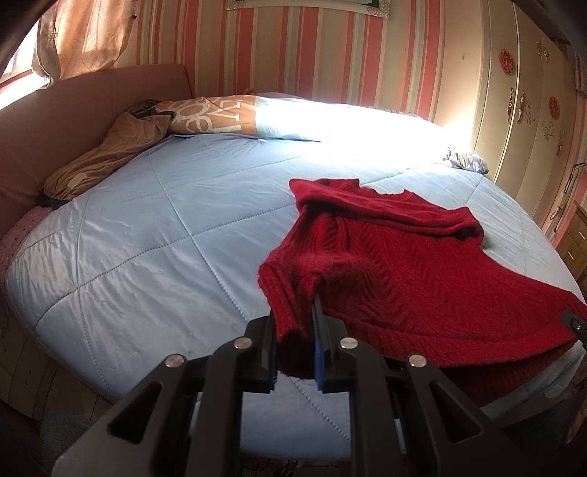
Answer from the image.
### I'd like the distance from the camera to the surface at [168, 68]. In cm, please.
Roughly 121.7 centimetres.

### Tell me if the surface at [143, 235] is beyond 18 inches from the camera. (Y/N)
N

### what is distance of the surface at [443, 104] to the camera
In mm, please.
1333 millimetres or so.

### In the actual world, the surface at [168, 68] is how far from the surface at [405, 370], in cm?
About 214.5 centimetres.

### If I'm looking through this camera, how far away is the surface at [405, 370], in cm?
It's roughly 6.1 centimetres from the lens.

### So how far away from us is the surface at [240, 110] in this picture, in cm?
Roughly 89.2 centimetres.

